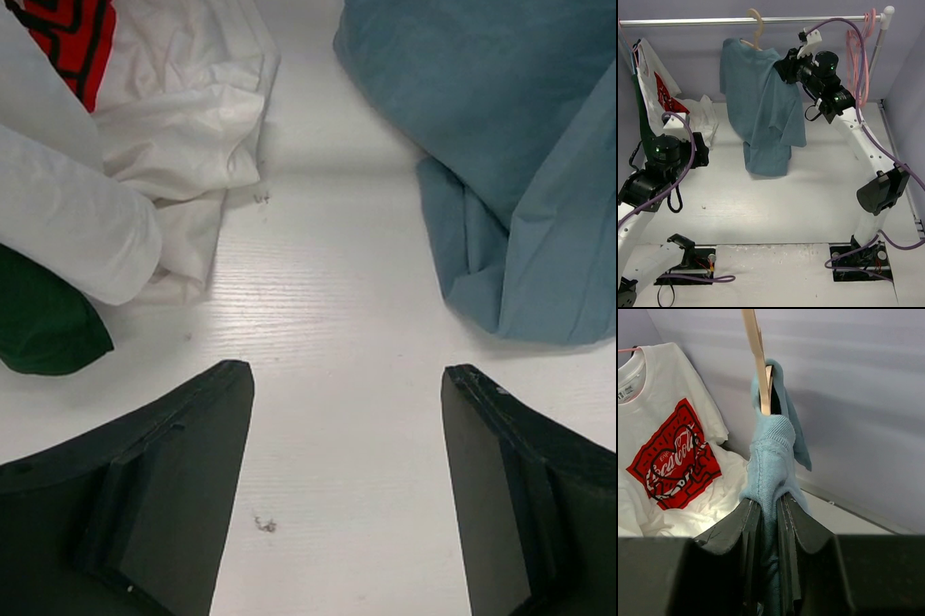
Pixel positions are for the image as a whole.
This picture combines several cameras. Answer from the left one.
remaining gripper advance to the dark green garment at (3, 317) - 104 mm
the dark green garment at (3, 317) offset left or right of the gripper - Left 200 mm
